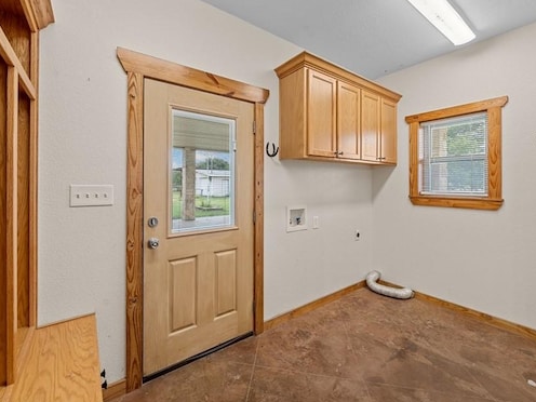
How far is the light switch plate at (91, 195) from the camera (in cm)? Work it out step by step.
Edges: (69, 195), (113, 195)
Actual size ≈ 26.4 cm
Size in pixels = 113 - 69 = 44 px
Focal length ≈ 260 px
Depth = focal length × actual size / size in pixels = 260 × 26.4 / 44 = 156.0 cm
